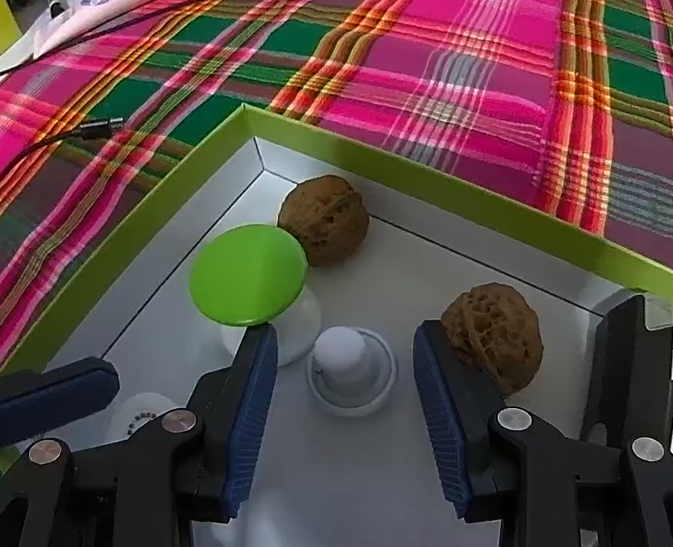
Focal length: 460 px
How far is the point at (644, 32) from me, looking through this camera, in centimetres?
22.0 centimetres
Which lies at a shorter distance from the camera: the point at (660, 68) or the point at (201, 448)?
the point at (201, 448)
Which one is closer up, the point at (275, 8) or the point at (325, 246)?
the point at (325, 246)
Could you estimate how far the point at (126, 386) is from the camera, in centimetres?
14.2 centimetres
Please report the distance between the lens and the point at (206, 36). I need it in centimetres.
25.5 centimetres
